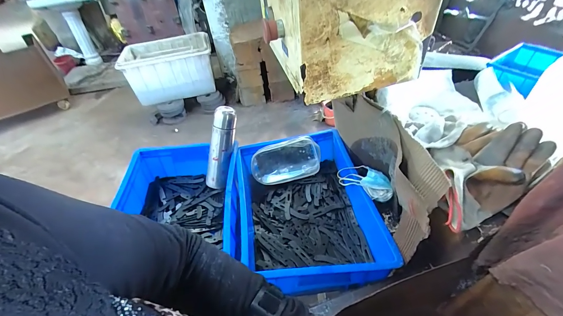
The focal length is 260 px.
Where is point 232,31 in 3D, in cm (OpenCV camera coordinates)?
(-34.3, -88.8, 184.6)

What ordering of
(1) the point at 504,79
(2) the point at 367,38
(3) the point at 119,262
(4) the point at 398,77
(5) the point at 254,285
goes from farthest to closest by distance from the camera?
(1) the point at 504,79, (4) the point at 398,77, (2) the point at 367,38, (5) the point at 254,285, (3) the point at 119,262

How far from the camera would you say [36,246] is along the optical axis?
15.6 centimetres

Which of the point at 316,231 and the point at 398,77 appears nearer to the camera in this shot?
the point at 398,77

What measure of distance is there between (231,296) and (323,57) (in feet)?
1.069

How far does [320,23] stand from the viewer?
12.88 inches

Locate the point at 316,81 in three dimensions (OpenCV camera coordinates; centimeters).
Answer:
(5.2, -11.2, 38.9)

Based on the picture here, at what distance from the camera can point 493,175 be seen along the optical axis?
38.7cm

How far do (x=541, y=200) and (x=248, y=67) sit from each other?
6.256 ft

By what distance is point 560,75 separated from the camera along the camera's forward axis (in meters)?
0.462

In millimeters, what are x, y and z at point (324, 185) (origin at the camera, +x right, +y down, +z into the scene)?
(121, 78, 748)

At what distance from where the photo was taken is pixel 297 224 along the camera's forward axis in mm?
668

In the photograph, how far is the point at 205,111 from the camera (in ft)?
6.918

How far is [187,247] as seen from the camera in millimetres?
317

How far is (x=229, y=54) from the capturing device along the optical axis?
2200mm

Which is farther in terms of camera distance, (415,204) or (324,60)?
(415,204)

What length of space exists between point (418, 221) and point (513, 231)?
4.66 inches

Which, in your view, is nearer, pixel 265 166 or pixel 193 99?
pixel 265 166

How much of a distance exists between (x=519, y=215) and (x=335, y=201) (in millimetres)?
399

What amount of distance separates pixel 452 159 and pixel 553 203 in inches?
5.28

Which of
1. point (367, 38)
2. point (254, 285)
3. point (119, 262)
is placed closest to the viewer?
point (119, 262)

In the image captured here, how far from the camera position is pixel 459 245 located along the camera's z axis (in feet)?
1.455

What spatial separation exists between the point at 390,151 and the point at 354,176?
11.8cm
